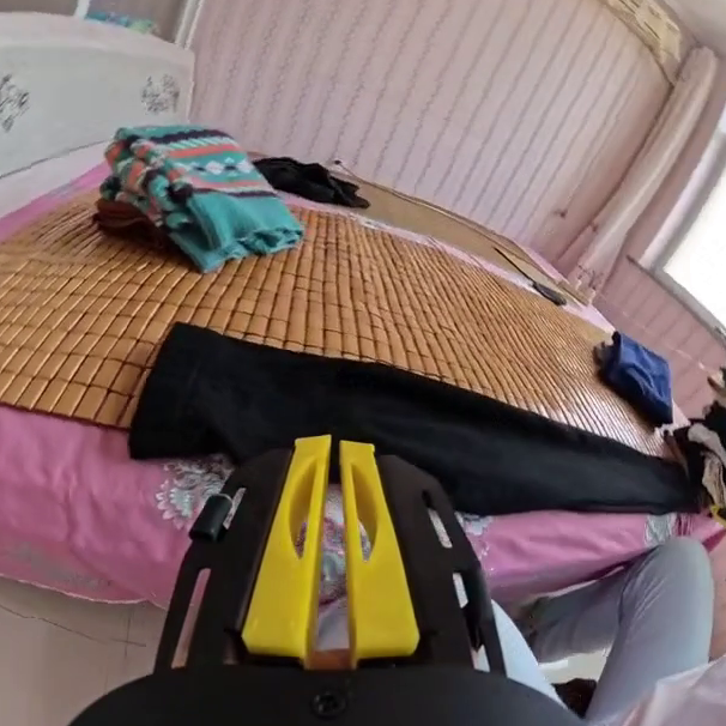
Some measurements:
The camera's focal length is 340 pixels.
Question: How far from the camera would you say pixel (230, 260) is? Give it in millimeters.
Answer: 632 mm

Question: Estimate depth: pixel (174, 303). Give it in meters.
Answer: 0.467 m

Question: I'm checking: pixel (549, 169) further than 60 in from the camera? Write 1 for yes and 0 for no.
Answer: 1

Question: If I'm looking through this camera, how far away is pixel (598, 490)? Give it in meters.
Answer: 0.466 m

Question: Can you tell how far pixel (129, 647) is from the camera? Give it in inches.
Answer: 18.0 in

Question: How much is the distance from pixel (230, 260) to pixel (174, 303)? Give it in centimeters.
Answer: 20.0 cm

